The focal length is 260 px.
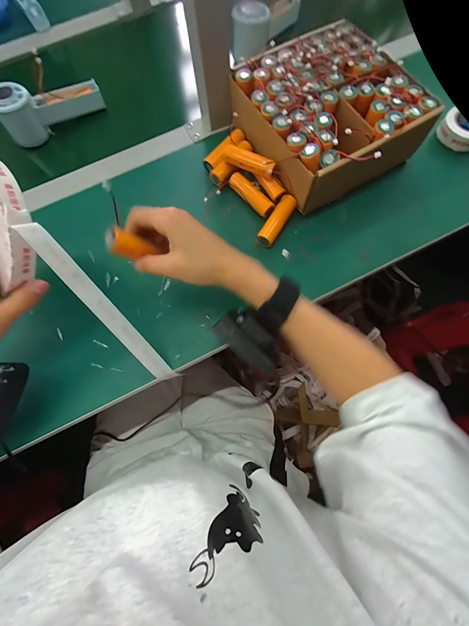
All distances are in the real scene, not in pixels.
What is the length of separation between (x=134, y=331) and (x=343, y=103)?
366mm

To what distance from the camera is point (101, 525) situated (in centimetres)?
20.2

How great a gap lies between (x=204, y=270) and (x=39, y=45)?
2.024ft

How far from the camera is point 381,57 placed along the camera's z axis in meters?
0.33

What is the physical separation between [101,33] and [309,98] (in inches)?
19.37

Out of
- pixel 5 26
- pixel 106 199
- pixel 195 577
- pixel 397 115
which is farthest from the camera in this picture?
pixel 5 26

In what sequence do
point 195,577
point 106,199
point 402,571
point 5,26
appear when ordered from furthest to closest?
point 5,26
point 106,199
point 195,577
point 402,571

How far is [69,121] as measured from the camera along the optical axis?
417 millimetres

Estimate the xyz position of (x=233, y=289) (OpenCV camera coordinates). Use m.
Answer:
(-0.001, -0.022, 0.241)

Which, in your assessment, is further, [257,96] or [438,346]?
[438,346]

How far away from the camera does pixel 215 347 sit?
1.020ft

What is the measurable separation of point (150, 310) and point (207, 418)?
237 mm

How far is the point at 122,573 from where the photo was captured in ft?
0.53

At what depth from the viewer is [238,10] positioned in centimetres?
38.6

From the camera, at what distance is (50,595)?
0.537 ft

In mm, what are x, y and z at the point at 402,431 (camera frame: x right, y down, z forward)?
(128, 90, 199)

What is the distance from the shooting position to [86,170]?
39.5cm

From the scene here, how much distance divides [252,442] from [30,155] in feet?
1.94

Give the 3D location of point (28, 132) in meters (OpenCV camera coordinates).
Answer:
(-0.310, -0.271, 0.391)

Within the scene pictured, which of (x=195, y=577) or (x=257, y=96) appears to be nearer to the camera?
(x=195, y=577)

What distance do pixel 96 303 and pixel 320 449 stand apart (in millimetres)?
264

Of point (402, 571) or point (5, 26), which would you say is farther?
point (5, 26)

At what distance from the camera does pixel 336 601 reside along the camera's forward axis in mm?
126
